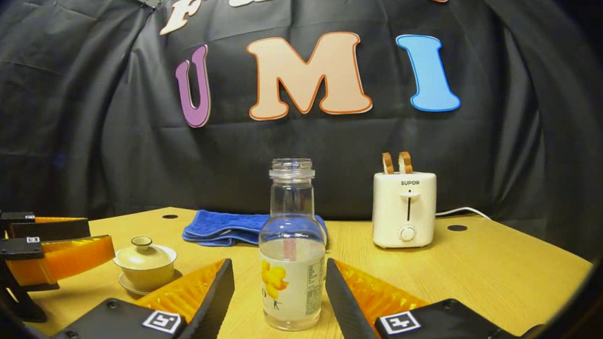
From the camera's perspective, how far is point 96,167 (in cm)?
68.5

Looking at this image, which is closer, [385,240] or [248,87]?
[385,240]

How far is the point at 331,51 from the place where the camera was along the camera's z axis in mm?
600

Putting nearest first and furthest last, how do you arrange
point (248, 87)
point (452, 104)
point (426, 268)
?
point (426, 268) → point (452, 104) → point (248, 87)

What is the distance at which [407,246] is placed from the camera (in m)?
0.370

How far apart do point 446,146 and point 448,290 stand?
18.22 inches

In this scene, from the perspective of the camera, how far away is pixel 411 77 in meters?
0.550

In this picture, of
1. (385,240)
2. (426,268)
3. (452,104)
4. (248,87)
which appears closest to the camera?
(426,268)

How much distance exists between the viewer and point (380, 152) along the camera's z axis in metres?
0.593

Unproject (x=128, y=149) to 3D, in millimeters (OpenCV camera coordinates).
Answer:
(-780, -100, 807)

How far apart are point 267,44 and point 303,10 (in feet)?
0.699

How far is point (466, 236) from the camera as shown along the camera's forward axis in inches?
15.01

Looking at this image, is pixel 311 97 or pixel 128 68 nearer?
pixel 311 97

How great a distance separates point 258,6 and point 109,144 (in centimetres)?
93.3

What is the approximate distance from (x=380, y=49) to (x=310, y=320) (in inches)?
28.77

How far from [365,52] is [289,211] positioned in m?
0.625

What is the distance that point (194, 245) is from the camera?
1.362 ft

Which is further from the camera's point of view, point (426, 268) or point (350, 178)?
point (350, 178)

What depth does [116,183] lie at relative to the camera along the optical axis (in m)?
0.760

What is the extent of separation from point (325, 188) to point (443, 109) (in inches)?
17.03

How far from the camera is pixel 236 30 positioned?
68.9 centimetres

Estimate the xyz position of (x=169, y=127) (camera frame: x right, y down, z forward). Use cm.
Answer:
(-51.7, -18.7, 77.1)

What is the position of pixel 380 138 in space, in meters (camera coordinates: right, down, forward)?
(0.216, -0.094, 0.590)
